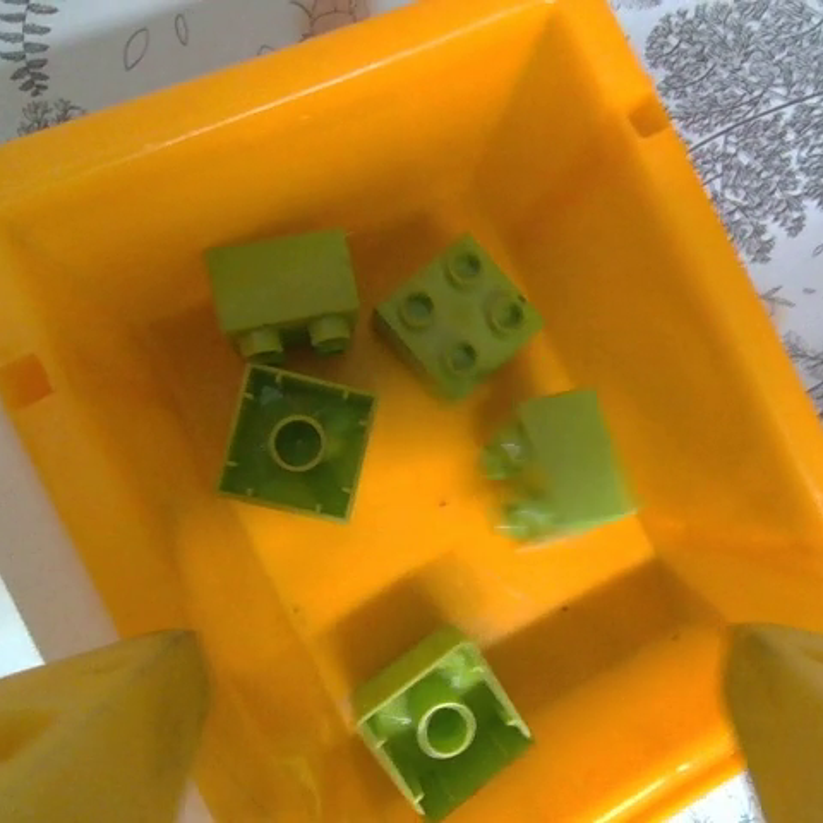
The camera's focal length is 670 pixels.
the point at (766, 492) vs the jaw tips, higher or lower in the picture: higher
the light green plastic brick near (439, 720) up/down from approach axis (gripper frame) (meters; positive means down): 0.06
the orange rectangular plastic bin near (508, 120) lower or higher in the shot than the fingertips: higher
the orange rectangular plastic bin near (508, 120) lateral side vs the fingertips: right
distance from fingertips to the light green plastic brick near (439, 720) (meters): 0.08
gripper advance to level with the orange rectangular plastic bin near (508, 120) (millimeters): 98
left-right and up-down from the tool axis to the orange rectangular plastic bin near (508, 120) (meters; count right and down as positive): [0.01, -0.07]
